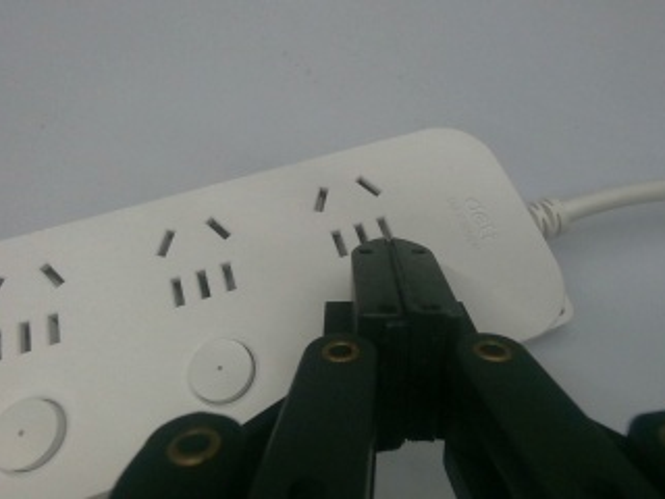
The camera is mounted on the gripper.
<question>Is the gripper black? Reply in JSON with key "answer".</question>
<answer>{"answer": "yes"}</answer>
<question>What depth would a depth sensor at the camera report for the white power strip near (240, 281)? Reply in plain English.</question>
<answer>Estimated at 121 mm.</answer>
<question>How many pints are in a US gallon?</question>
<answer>There are eight pints in a US gallon.</answer>
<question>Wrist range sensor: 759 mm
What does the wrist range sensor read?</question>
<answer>759 mm</answer>
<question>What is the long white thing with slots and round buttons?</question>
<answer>It is a power strip.</answer>
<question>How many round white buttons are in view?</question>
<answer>Two buttons</answer>
